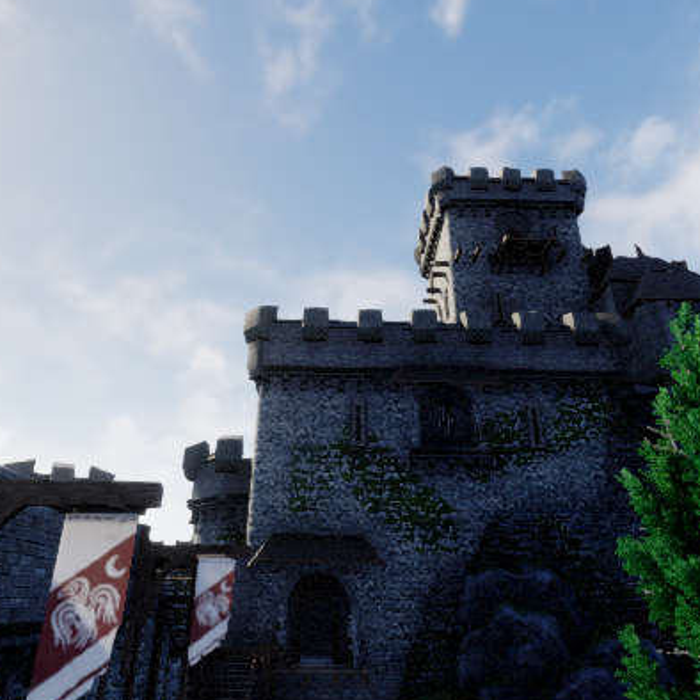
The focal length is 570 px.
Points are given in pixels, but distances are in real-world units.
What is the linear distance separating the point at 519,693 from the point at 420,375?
14.6 m

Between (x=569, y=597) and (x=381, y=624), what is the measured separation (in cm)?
842

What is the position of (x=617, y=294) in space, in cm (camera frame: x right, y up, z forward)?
(1739, 364, 3658)

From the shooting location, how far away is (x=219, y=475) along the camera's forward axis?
3323 centimetres

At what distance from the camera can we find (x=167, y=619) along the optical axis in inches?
842

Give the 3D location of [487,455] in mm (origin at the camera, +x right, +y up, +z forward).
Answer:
(7013, -5347, 28791)

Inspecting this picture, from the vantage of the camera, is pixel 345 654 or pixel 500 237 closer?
pixel 345 654

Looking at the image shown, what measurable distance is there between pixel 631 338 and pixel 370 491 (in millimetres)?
18944

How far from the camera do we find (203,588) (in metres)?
16.8

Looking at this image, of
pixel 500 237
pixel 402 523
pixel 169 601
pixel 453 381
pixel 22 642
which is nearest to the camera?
pixel 22 642

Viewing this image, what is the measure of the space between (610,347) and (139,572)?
26.1 meters

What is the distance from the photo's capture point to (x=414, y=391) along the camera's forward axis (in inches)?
1204

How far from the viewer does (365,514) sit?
27936 millimetres

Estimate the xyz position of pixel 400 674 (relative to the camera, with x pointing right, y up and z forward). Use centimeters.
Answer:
(226, -1425, 2520)

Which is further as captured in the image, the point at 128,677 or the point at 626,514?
the point at 626,514

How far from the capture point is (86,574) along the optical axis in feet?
27.6

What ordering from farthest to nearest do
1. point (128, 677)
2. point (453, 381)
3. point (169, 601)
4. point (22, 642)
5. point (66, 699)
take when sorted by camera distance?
point (453, 381)
point (169, 601)
point (128, 677)
point (22, 642)
point (66, 699)

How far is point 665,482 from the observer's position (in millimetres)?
6394

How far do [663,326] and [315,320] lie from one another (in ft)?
65.0

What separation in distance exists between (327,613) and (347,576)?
6183mm

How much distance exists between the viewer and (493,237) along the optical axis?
41264mm

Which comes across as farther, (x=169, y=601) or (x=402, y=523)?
(x=402, y=523)

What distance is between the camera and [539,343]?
3128cm
